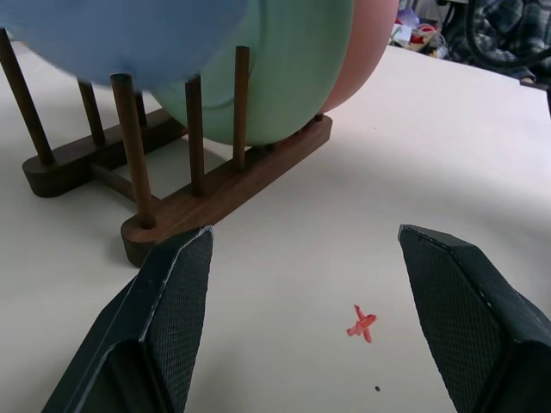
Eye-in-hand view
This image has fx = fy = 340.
So how far away from us is the spot at pixel (486, 335) in this picture? Answer in a sentence.
The camera is separated from the spot at pixel (486, 335) by 63 mm.
What's the range from the camera to the spot at pixel (325, 80)? Answer in a sentence.
Relative to the camera, the spot at pixel (325, 80) sits at a depth of 192 mm.
From where this photo was taken, how far away is the spot at pixel (466, 380)? Answer in a sentence.
The distance between the lens and the spot at pixel (466, 380) is 70 mm.
Give me the range from the camera to the spot at pixel (255, 145). Answer in a sentence.
The spot at pixel (255, 145) sits 248 mm from the camera.
